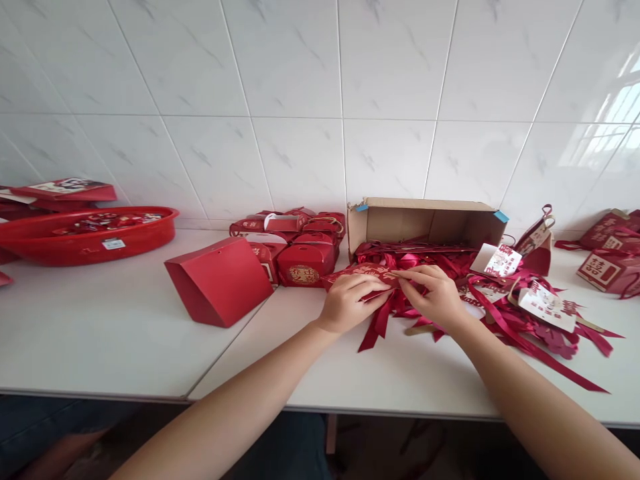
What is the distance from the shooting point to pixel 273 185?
0.75 meters

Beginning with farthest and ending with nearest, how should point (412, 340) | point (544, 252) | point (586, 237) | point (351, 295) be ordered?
1. point (586, 237)
2. point (544, 252)
3. point (412, 340)
4. point (351, 295)

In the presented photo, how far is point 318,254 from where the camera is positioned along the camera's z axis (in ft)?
1.42

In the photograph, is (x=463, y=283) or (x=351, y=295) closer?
(x=351, y=295)

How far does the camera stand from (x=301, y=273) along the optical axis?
1.490ft

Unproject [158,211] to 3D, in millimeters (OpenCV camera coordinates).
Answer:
(-490, -121, 828)

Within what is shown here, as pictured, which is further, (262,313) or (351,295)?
(262,313)

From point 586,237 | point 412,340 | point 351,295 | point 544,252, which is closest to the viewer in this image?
point 351,295

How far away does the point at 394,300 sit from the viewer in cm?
37.4

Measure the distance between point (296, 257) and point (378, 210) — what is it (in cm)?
28.5

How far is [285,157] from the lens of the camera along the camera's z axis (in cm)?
68.0

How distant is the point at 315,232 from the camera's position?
539 mm

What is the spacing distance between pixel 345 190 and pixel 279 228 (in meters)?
0.26

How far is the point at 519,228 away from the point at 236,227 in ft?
2.98

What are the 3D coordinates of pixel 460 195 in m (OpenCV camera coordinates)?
(0.438, -0.188, 0.585)

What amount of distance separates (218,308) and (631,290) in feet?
2.63

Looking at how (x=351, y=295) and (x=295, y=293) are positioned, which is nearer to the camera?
(x=351, y=295)

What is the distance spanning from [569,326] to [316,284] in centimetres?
46.4

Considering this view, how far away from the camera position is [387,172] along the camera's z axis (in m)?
0.61

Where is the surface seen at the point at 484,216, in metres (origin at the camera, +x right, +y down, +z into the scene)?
(0.401, -0.080, 0.441)

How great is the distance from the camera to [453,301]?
0.24 metres

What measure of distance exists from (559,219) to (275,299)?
89.7 cm

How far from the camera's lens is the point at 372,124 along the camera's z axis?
555 millimetres
